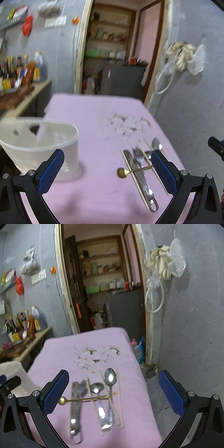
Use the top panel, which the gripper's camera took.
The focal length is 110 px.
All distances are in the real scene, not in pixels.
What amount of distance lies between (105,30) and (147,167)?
2273 millimetres

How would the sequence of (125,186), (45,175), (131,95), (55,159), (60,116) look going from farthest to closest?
1. (131,95)
2. (60,116)
3. (125,186)
4. (55,159)
5. (45,175)

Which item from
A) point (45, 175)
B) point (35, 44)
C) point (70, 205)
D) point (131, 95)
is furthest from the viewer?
point (131, 95)

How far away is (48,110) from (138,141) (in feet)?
1.243

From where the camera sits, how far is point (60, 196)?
15.0 centimetres

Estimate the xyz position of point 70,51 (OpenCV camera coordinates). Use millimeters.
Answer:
(-311, -475, 679)

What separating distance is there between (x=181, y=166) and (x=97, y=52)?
199.9cm

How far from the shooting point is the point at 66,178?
0.182 m

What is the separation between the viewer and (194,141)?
592 millimetres

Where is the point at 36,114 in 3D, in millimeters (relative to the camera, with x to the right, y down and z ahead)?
(-744, 7, 855)

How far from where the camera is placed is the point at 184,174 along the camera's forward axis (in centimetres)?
5.9

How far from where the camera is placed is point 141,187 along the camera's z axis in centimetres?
19.8

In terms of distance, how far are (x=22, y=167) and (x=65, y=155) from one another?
0.125 metres

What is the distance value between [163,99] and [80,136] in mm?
949

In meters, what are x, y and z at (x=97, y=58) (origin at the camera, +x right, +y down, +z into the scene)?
(-0.276, -1.048, 1.879)

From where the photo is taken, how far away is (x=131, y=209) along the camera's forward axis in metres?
0.149

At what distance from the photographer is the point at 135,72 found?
1251 millimetres

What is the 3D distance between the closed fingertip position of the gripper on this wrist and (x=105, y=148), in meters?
0.180

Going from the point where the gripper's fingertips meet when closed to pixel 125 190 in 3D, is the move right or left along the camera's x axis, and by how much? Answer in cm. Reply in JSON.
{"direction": "right", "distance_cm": 3.8}

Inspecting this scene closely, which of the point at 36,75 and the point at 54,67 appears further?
the point at 54,67

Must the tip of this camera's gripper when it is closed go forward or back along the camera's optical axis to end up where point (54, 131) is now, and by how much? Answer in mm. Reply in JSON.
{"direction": "forward", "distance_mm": 55}

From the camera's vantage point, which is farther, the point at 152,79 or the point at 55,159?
the point at 152,79

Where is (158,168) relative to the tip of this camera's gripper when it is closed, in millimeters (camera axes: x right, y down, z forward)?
(52, 10, -41)

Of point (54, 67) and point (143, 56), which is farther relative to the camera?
point (143, 56)

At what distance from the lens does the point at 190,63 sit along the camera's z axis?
55.5cm

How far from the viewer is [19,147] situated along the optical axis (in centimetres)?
11.1

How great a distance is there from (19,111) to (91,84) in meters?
1.480
